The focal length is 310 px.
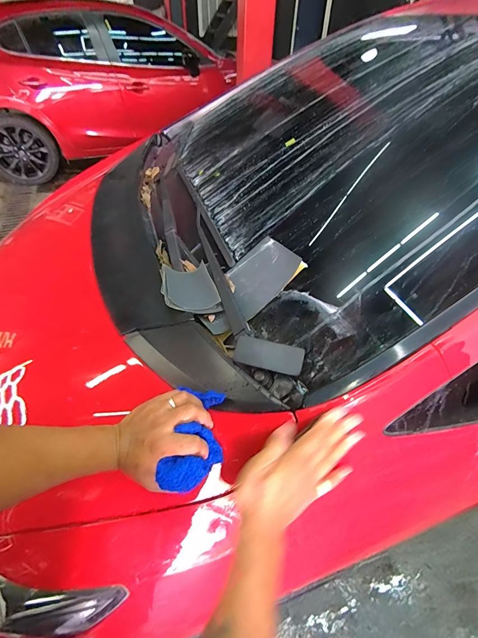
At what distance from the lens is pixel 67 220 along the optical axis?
4.990 ft

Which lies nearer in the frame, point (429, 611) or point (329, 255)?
point (329, 255)

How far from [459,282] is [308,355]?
0.841ft

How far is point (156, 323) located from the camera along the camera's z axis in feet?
1.974

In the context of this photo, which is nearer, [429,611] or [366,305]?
[366,305]

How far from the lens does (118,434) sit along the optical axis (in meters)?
0.435

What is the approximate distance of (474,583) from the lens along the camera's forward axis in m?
1.097

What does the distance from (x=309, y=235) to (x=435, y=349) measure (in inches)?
12.99

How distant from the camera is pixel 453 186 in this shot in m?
0.566

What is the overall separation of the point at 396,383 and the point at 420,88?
2.473 feet

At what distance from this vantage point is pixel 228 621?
0.305 metres

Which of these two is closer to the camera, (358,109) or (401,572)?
(358,109)

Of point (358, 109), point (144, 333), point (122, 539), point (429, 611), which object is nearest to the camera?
point (122, 539)

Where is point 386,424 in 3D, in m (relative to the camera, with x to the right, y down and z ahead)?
(0.209, 0.150, 0.444)

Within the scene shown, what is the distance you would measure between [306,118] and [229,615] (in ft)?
3.482

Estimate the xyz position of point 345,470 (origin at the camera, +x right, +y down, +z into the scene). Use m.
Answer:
(0.152, 0.215, 0.444)

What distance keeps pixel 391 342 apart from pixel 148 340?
413 millimetres

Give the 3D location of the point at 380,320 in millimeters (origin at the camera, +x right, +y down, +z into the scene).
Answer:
(225, 2, 500)

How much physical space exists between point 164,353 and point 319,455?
0.305m

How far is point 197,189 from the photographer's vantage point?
37.27 inches

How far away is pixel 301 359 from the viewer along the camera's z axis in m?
0.496

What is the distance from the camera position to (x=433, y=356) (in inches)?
16.75

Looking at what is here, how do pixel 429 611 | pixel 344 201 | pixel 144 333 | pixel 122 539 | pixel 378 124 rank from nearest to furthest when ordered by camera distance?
pixel 122 539 → pixel 144 333 → pixel 344 201 → pixel 378 124 → pixel 429 611
